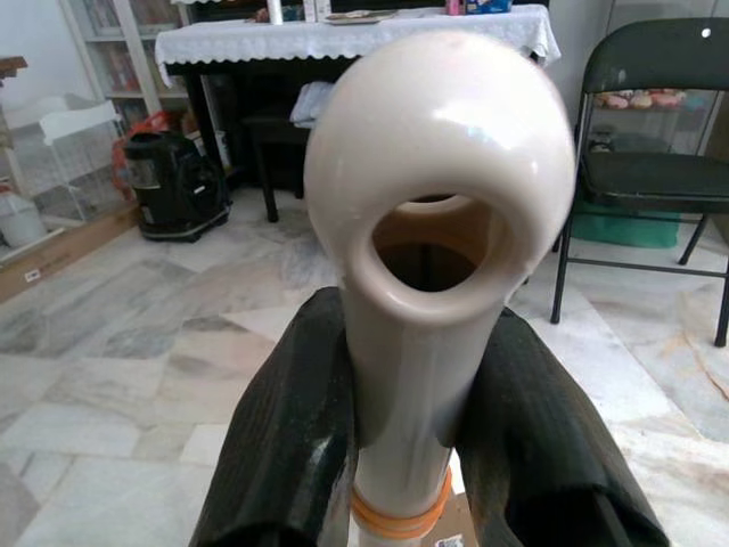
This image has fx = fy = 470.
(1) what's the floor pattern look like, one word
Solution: Marbled
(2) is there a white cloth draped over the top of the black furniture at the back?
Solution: Yes, there is.
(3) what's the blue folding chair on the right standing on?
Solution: The folding chair is black, not blue, and it's standing on a marble-look tiled floor.
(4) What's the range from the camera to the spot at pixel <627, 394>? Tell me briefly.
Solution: 1.083 m.
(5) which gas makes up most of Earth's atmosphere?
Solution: Nitrogen
